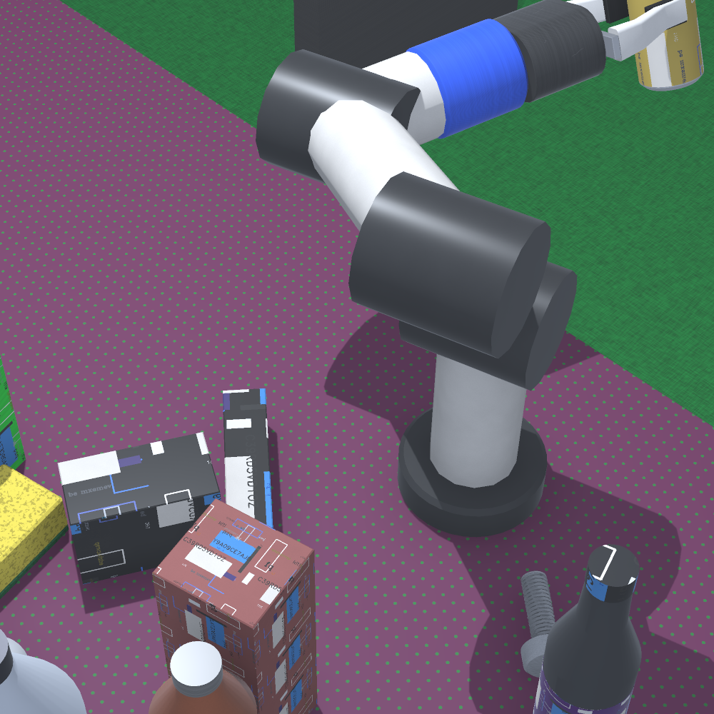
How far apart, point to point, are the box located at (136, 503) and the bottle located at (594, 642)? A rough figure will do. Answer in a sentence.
From the box located at (136, 503) to the bottle located at (594, 642) it is 0.36 meters.
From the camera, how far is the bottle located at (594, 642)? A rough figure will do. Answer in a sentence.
Along the camera's viewing axis, the bottle located at (594, 642) is 0.92 meters out.
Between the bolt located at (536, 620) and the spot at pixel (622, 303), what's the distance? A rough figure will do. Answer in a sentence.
The vector from the bolt located at (536, 620) to the spot at pixel (622, 303) has a length of 1.57 meters.
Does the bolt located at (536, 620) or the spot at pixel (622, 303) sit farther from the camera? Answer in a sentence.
Seen from the camera, of the bolt located at (536, 620) and the spot at pixel (622, 303) the further one is the spot at pixel (622, 303).
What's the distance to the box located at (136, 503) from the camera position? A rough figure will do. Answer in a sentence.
Relative to the camera, the box located at (136, 503) sits at a depth of 1.11 meters.
